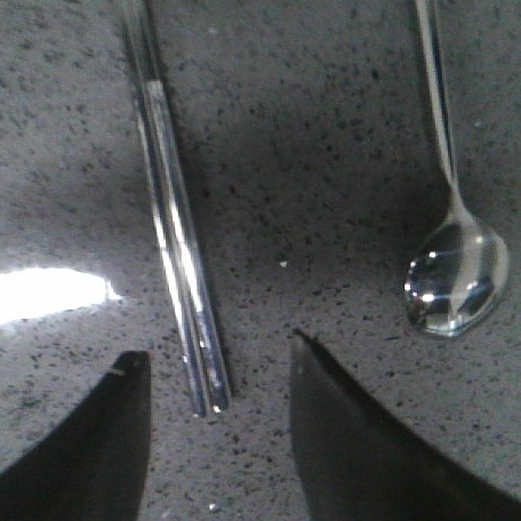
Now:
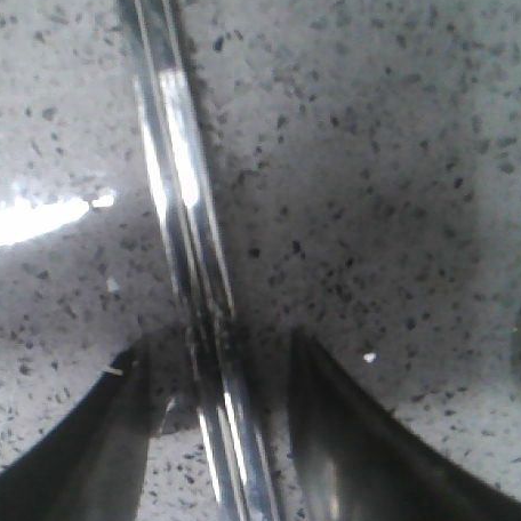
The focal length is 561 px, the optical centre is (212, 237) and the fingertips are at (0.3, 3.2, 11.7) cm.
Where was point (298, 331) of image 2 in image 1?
[236, 247]
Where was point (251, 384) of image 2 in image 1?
[207, 284]
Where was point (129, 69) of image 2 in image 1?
[129, 81]
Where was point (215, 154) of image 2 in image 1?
[180, 132]
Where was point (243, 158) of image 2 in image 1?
[198, 134]
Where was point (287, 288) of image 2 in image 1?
[227, 217]
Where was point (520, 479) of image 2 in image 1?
[394, 353]
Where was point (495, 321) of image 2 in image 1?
[362, 237]
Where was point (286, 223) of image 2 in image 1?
[225, 174]
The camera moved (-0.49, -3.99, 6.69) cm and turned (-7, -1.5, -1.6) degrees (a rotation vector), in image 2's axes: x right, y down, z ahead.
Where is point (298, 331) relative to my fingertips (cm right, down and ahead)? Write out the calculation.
In image 1: (236, 247)
Lens distortion: small
Corrected for the turn = (236, 247) rotated by (7, 1.5, 1.6) degrees = (252, 179)
Disparity in y = 179 - 331 = -152 px
Pixels from centre = 179 - 237 = -58 px
Depth = (focal length · move down - pixels from centre · move ahead) / disparity = (561 · (-3.99) - (-58) · 6.69) / (-152) = (-2238.39 - (-388.02)) / (-152) = -1850.37 / (-152) = 12.2 cm
Right of the camera = (x - centre x) · depth / focal length = (298 - 212) · 12.2 / 561 = 1.9 cm
Down from the camera = (y - centre y) · depth / focal length = (331 - 237) · 12.2 / 561 = 2.0 cm
Offset = (right, down, depth) - fingertips = (1.9, 2.0, 12.2) - (0.3, 3.2, 11.7) = (1.6, -1.2, 0.5) cm
Between the fingers? maybe
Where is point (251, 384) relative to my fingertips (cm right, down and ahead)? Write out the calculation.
In image 1: (207, 284)
Lens distortion: small
Corrected for the turn = (207, 284) rotated by (7, 1.5, 1.6) degrees = (221, 215)
Disparity in y = 215 - 384 = -169 px
Pixels from centre = 215 - 237 = -22 px
Depth = (focal length · move down - pixels from centre · move ahead) / disparity = (561 · (-3.99) - (-22) · 6.69) / (-169) = (-2238.39 - (-147.18)) / (-169) = -2091.21 / (-169) = 12.4 cm
Right of the camera = (x - centre x) · depth / focal length = (251 - 212) · 12.4 / 561 = 0.9 cm
Down from the camera = (y - centre y) · depth / focal length = (384 - 237) · 12.4 / 561 = 3.2 cm
Offset = (right, down, depth) - fingertips = (0.9, 3.2, 12.4) - (0.3, 3.2, 11.7) = (0.6, 0.0, 0.7) cm
Between the fingers? maybe
